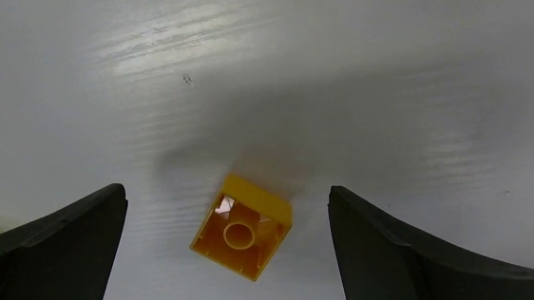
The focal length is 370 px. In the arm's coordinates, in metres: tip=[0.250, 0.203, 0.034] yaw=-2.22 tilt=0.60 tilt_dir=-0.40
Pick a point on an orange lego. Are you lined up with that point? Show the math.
Orange lego: pixel (241, 239)
Going straight down, the gripper lands at: (229, 187)
Error right in the image: about 0.007 m
Error up in the image: about -0.019 m
Image right, in the arm's axes = (cos(yaw), sin(yaw)) = (cos(-2.22), sin(-2.22)) = (-0.605, -0.797)
Image up, in the arm's axes = (-sin(yaw), cos(yaw)) = (0.797, -0.605)
Move = error right * image right + error up * image up = 0.007 * (-0.605, -0.797) + (-0.019) * (0.797, -0.605) = (-0.019, 0.006) m
Target = tip + move = (0.250, 0.203) + (-0.019, 0.006) = (0.231, 0.209) m
Distance to move = sqrt((-0.019)^2 + 0.006^2) = 0.01992 m
Lined up (within 0.02 m)? 0.01992 < 0.02, so yes
